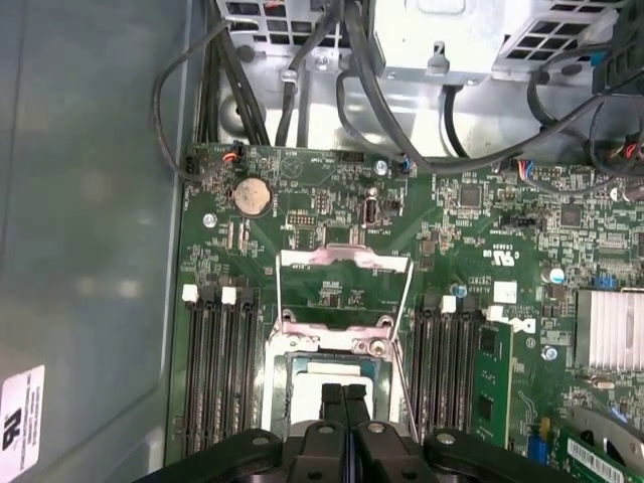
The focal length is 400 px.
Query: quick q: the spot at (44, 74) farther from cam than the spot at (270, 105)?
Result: no
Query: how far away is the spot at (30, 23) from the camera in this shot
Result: 10.5 cm
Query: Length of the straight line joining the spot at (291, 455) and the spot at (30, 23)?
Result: 13.4 cm
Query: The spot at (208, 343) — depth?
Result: 22.0 cm
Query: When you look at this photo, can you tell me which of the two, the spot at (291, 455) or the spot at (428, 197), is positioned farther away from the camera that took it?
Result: the spot at (428, 197)
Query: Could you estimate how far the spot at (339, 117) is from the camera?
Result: 23.3 cm
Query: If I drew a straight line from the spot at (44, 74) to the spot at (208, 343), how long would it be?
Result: 15.0 cm
